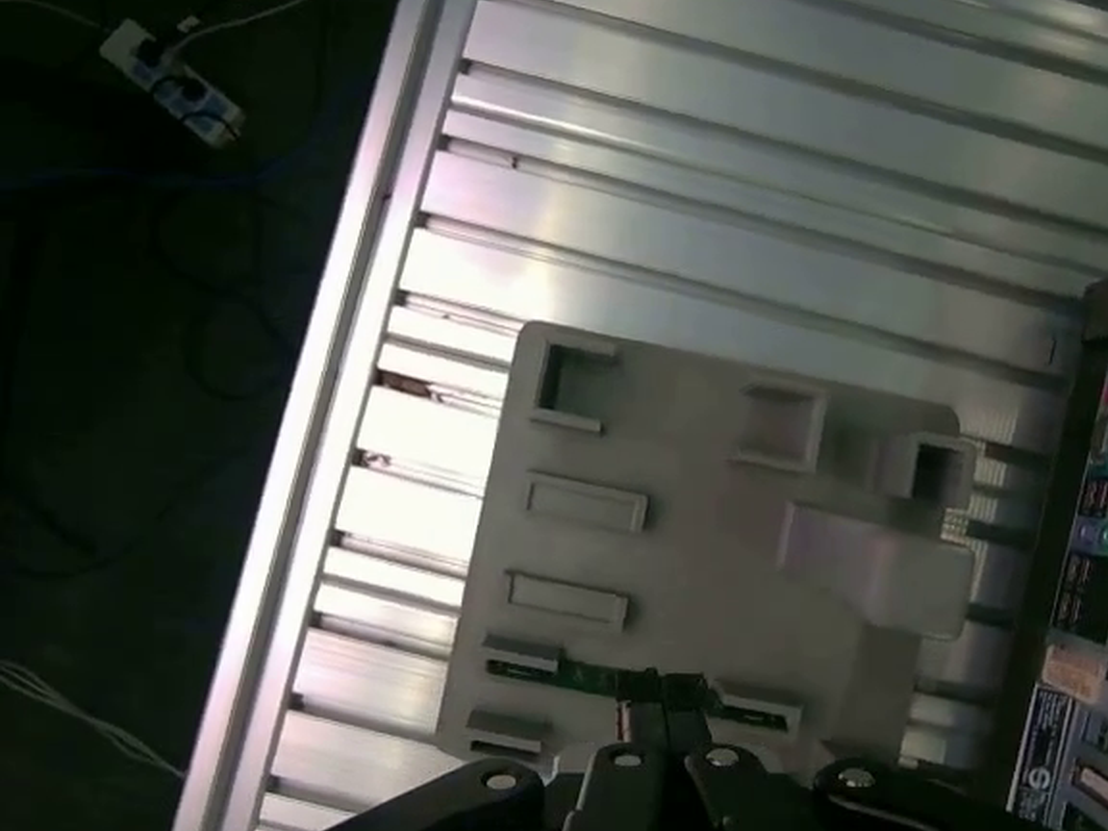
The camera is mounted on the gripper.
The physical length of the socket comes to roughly 24 cm.
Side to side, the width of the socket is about 7 cm.
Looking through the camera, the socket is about 117 cm away.
